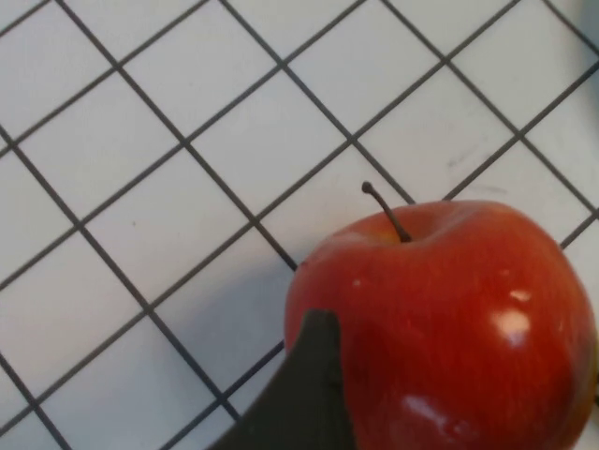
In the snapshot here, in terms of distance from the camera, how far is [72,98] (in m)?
0.22

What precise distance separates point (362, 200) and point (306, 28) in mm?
72

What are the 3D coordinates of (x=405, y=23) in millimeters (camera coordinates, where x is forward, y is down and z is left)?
(219, -80, -42)

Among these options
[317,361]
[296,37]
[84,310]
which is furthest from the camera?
[296,37]

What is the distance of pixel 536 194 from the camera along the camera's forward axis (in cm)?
20.6

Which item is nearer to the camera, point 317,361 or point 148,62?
point 317,361

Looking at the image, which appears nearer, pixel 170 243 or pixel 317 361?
pixel 317 361

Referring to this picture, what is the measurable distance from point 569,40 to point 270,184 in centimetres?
12.6

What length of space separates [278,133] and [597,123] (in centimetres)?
11.7

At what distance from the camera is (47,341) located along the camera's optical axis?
196 millimetres

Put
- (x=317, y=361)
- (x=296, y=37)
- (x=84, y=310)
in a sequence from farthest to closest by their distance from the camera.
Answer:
(x=296, y=37), (x=84, y=310), (x=317, y=361)

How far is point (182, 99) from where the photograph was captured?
21.4cm

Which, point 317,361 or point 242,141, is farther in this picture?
point 242,141

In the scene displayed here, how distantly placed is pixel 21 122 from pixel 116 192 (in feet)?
0.15

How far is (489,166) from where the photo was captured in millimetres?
209

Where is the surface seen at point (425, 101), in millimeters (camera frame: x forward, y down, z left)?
(213, -49, -49)

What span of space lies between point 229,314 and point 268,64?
0.315ft

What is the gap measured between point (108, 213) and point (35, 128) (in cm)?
4.4

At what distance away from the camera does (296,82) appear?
0.22 metres

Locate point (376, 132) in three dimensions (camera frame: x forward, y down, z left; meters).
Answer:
(0.212, -0.037, -0.030)

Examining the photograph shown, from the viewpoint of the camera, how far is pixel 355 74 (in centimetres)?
21.5

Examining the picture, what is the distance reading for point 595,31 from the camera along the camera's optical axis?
0.710 feet

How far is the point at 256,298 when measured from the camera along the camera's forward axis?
0.20 meters
